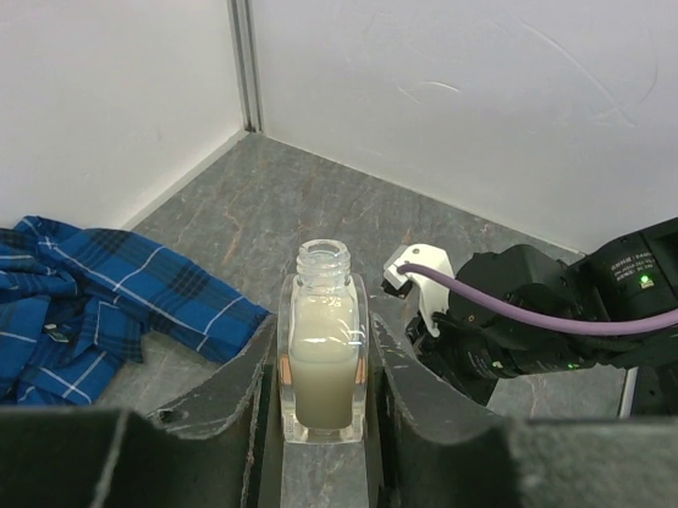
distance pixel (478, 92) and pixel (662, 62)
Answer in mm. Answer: 222 mm
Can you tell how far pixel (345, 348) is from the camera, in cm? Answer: 10.7 cm
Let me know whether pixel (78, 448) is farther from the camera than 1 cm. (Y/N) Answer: Y
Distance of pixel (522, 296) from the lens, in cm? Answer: 31.2 cm
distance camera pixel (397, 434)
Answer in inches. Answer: 2.9 in
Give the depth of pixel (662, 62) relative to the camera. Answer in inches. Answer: 22.4 in
